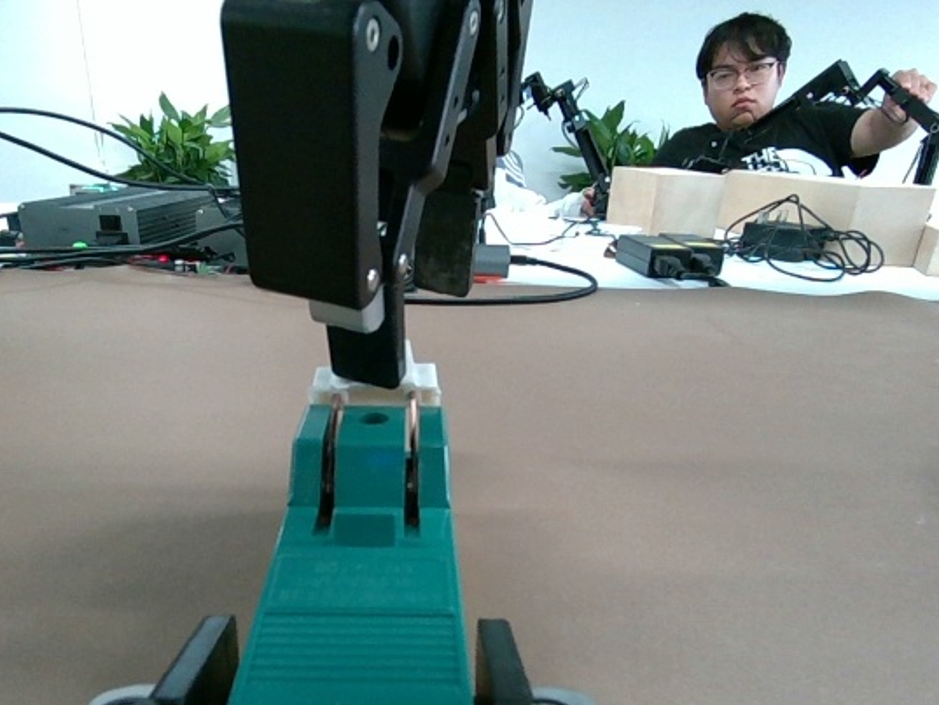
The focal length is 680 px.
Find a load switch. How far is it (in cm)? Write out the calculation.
Position in the image: (354, 593)
Opposite edges: (260, 596), (460, 588)
Size in the image = √((460 − 260)² + (596 − 588)²) = 200 px
True size ≈ 4.2 cm
Distance = focal length × true size / size in the image = 680 × 4.2 / 200 = 14.3 cm
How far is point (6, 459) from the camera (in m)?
0.267
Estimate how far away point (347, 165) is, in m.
0.142
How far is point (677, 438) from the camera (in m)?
0.301
